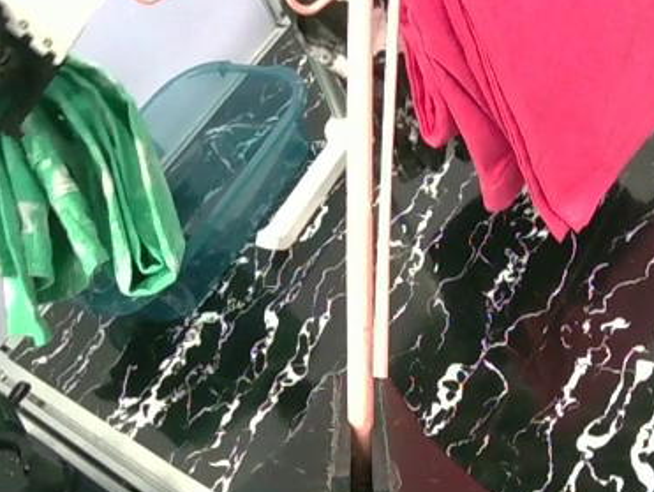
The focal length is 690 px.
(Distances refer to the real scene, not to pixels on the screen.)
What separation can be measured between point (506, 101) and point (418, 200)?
0.883 ft

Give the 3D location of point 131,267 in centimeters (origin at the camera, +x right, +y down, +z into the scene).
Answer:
(-19.0, 2.2, 68.6)

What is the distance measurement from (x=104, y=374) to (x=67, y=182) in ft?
0.83

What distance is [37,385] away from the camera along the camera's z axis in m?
0.81

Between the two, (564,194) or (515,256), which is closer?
(564,194)

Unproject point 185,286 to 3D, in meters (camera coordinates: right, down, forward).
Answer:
(-0.152, 0.045, 0.759)

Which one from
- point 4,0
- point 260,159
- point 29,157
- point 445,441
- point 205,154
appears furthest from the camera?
point 205,154

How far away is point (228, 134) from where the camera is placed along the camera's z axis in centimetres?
97.0

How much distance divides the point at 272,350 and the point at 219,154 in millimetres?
350

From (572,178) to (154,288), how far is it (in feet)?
1.34

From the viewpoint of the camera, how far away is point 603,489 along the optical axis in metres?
0.49

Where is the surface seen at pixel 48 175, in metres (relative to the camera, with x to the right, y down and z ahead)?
(-0.239, -0.060, 0.613)

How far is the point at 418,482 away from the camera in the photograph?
0.270 feet

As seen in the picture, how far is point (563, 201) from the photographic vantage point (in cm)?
56.9

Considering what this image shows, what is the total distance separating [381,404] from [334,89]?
0.70 m

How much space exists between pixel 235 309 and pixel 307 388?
14.7cm

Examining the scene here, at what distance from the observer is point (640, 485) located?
48.1 centimetres

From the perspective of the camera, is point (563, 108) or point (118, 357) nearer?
point (563, 108)

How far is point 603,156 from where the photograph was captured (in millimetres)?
578

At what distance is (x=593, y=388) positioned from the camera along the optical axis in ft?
1.78

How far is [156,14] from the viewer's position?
101.7 centimetres

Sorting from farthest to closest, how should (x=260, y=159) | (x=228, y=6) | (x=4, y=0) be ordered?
(x=228, y=6) > (x=260, y=159) > (x=4, y=0)

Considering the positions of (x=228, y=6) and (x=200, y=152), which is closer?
(x=200, y=152)
